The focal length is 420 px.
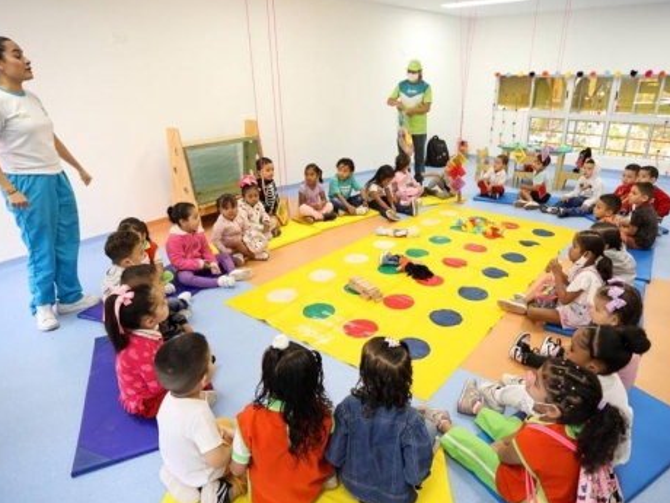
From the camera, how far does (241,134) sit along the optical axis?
519 cm

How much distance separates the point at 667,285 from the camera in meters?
3.09

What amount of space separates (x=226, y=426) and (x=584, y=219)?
4.51 metres

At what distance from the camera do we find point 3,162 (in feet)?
8.41

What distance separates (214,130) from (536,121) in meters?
5.93

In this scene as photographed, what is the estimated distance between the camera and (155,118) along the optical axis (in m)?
4.45

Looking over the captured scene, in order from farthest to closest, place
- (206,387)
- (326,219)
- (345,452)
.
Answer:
(326,219), (206,387), (345,452)

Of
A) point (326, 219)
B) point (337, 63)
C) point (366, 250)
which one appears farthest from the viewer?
point (337, 63)

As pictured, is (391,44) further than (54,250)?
Yes

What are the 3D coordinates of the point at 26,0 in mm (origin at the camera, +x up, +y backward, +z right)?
(1943, -3491, -2380)

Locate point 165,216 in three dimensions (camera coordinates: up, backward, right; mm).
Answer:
(379, -4759, -1842)

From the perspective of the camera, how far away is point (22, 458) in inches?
71.7

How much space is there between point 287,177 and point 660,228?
4.43 meters

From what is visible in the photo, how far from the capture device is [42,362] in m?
2.44

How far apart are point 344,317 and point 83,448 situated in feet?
4.88

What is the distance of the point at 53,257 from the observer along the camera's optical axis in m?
2.76

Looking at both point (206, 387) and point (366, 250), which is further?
point (366, 250)

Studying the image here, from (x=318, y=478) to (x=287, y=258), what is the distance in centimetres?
239

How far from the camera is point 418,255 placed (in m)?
3.66

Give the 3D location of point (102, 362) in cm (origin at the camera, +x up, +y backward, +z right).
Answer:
(-61, -238, -126)

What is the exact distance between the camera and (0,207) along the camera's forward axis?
3633 mm

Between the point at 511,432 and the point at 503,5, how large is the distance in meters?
6.72

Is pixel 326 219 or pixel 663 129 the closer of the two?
pixel 326 219
